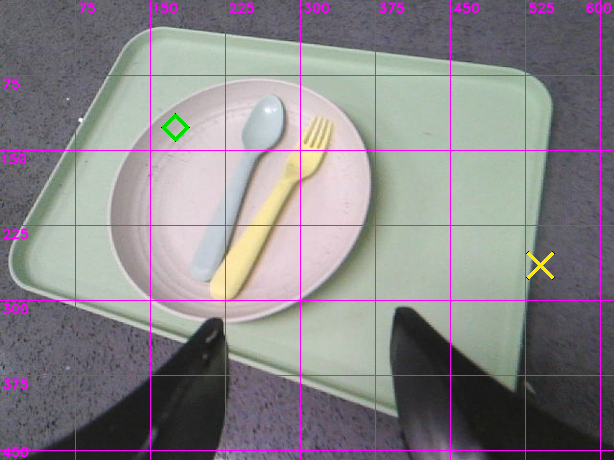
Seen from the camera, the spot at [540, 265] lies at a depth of 12.4 inches.
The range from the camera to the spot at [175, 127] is 15.9 inches.
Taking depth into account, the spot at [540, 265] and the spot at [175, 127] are 11.9 inches apart.
